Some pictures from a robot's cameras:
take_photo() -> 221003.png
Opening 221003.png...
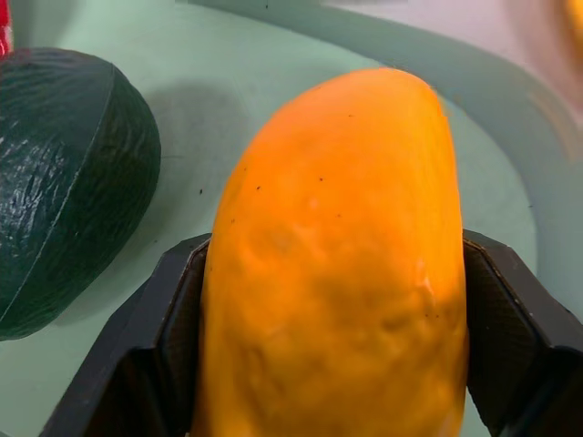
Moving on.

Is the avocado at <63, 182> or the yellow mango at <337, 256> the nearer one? the yellow mango
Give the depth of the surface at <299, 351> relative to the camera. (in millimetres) ~57 mm
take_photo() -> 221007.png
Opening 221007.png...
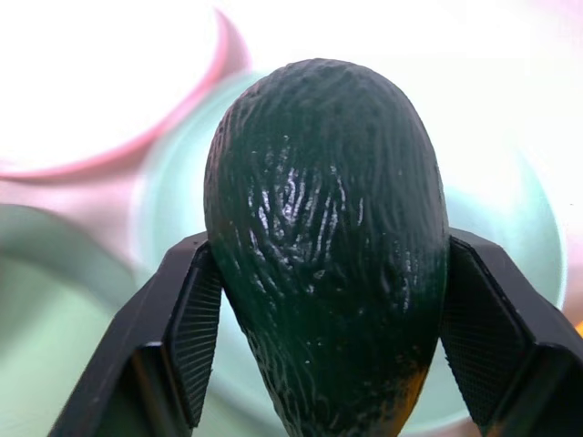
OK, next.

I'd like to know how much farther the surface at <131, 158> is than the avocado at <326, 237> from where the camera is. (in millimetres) ~136 mm
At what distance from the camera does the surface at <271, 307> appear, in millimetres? ~67 mm
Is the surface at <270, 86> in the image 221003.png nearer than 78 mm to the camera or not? nope
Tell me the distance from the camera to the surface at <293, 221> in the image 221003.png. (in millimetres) ~61 mm
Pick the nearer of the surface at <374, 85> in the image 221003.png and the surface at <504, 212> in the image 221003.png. the surface at <374, 85> in the image 221003.png
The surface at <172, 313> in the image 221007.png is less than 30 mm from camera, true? nope
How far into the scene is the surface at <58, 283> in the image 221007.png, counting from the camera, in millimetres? ~170 mm
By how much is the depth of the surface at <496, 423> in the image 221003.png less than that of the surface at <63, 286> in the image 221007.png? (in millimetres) 106 mm
